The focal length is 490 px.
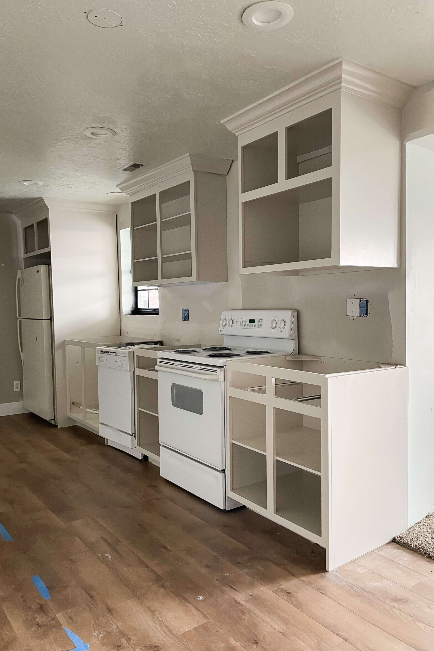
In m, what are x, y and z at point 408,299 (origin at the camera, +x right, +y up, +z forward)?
(1.00, 0.14, 2.54)

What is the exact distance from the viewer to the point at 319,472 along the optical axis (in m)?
2.32

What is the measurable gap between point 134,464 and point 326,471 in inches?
82.8

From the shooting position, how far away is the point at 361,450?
2.35 meters

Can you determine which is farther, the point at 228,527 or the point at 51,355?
the point at 51,355

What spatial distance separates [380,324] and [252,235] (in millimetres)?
912

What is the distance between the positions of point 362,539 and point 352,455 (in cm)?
44

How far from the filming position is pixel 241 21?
1.85m

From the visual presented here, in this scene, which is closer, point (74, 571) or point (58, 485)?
point (74, 571)

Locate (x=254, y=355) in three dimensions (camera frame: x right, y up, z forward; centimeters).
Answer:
(23, -19, 306)

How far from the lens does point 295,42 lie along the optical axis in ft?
6.64

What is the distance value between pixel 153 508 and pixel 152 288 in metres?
2.59

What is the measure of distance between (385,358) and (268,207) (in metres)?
1.13

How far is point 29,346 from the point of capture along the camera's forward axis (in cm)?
541

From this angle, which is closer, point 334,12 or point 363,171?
point 334,12

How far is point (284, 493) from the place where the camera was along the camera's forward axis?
9.20 feet

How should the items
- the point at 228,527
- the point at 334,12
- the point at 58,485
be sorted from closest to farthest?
the point at 334,12 → the point at 228,527 → the point at 58,485

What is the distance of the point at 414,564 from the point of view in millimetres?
2324

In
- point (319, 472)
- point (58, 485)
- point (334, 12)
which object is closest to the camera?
point (334, 12)

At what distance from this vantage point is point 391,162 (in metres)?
2.49

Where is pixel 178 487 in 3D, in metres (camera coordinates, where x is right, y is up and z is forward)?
(-0.26, -1.12, 3.36)

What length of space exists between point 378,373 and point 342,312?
22.2 inches

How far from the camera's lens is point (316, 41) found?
2.02 m
